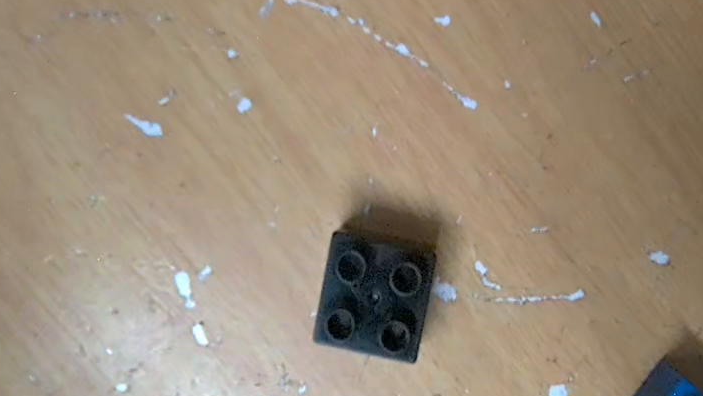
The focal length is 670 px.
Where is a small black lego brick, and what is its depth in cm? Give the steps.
Position in the image: (379, 275)
Endpoints: (362, 352), (386, 241)
Size in pixels = √((386 - 362)² + (352 - 241)²) = 114 px
Real size ≈ 3.1 cm
Distance = focal length · real size / size in pixels = 670 · 3.1 / 114 = 18.2 cm
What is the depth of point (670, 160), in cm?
21.2
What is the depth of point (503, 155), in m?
0.211
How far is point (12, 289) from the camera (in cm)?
21.1
